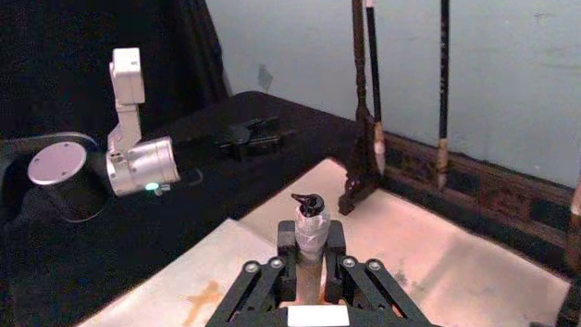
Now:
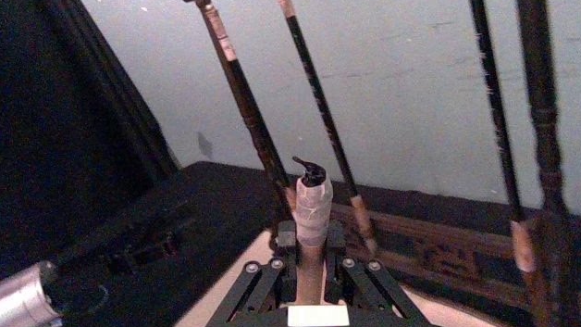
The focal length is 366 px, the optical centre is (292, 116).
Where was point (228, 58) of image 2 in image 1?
[367, 5]
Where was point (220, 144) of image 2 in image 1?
[281, 79]
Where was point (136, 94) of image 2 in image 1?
[207, 16]
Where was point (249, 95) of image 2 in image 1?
[373, 39]
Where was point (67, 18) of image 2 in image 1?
out of view
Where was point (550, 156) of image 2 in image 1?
out of view
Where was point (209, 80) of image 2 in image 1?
[291, 18]
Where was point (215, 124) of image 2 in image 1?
[282, 60]
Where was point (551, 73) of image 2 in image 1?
out of view
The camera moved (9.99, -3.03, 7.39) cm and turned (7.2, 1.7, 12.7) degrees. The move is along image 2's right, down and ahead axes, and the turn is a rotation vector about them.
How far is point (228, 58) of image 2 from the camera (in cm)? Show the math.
Match in image 1: (367, 5)
Lens distortion: small
Corrected for the turn = (367, 5) rotated by (-7.2, -1.7, -12.7) degrees = (333, 42)
Disparity in x = 333 - 228 = 105 px
Pixels from centre = 333 - 292 = 41 px
Depth = (focal length * move right - pixels from centre * move ahead) / disparity = (366 * 9.99 - 41 * 7.39) / 105 = (3656.34 - 302.99) / 105 = 3353.35 / 105 = 31.9 cm
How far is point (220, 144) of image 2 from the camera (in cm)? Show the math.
Match in image 1: (281, 79)
Lens distortion: small
Corrected for the turn = (281, 79) rotated by (-7.2, -1.7, -12.7) degrees = (267, 129)
Disparity in x = 267 - 220 = 47 px
Pixels from centre = 267 - 292 = -25 px
Depth = (focal length * move right - pixels from centre * move ahead) / disparity = (366 * 9.99 - (-25) * 7.39) / 47 = (3656.34 - (-184.75)) / 47 = 3841.09 / 47 = 81.7 cm
